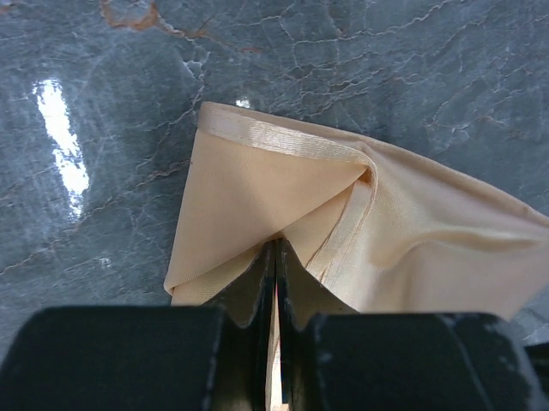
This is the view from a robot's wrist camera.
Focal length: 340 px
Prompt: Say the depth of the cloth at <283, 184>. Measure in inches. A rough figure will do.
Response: 5 inches.

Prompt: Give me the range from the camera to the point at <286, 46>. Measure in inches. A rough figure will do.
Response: 5 inches.

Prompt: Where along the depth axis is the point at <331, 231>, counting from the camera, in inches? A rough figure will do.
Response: 6 inches.

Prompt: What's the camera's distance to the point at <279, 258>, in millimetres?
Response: 123 millimetres.

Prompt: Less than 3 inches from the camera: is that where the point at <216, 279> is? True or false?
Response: False.

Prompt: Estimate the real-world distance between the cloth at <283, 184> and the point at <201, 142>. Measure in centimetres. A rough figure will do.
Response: 3 centimetres.

